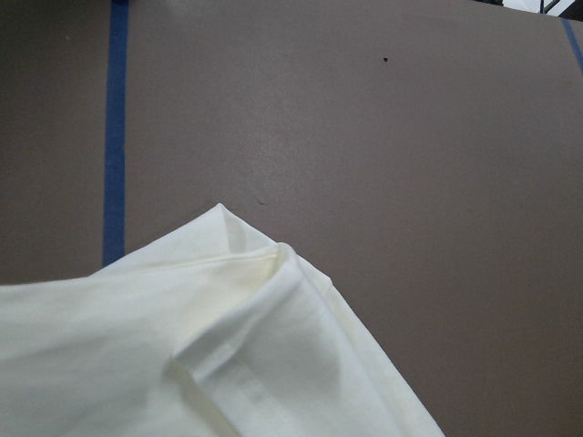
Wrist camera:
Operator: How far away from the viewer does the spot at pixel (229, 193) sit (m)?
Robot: 0.241 metres
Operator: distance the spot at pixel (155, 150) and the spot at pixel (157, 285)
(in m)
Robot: 0.078 metres
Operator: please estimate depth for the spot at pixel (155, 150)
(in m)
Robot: 0.236 metres
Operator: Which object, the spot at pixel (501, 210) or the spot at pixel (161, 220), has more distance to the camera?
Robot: The spot at pixel (501, 210)
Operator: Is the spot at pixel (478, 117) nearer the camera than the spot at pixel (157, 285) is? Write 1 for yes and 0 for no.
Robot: 0
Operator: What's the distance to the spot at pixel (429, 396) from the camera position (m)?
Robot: 0.234 metres
